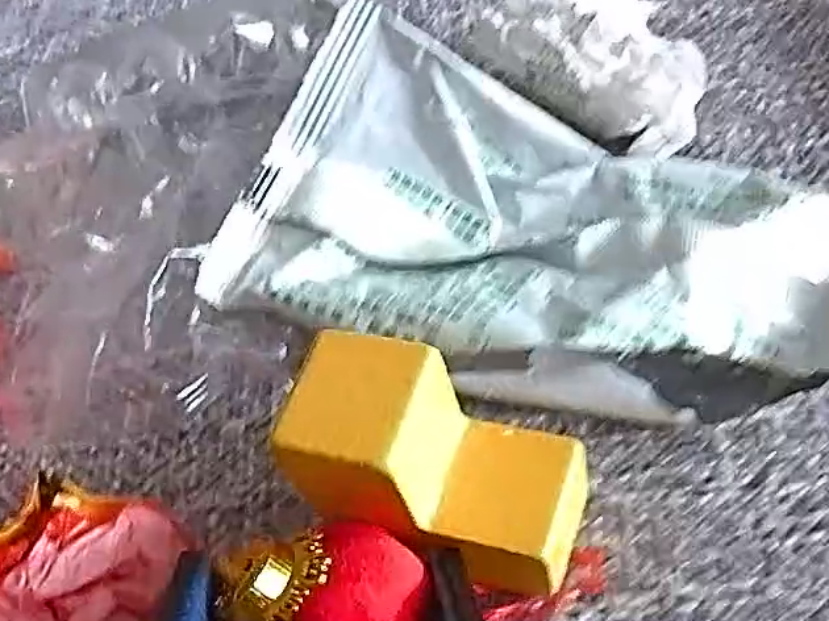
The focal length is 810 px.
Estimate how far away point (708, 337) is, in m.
0.122
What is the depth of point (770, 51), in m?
0.167
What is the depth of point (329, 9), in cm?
19.5
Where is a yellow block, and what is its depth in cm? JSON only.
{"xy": [375, 437], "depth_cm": 10.8}
